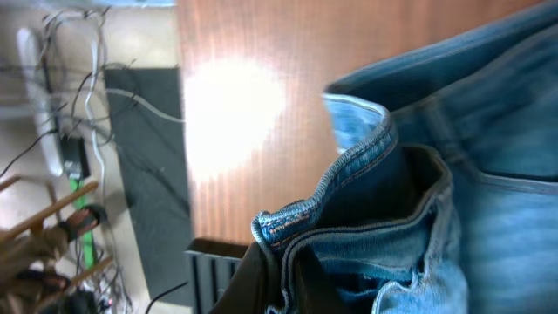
Query: How far off is point column 90, row 207 from whoever took this picture (millimetres)? Digits only.
Result: 1403
Query: Depth to point column 260, row 194, please. Measure in millimetres. Digits only.
Result: 264
Query: Depth estimate for point column 158, row 69, please. Measure in millimetres. Digits only.
Result: 1134
Query: Is point column 60, row 164 more remote from the camera than point column 271, row 98?
Result: Yep.
Query: quick check: point column 231, row 256 or point column 150, row 176 closer to cam?
Result: point column 231, row 256
Query: how far between point column 90, row 207 and point column 60, row 164
Measure in millimetres. Digits only.
Result: 247
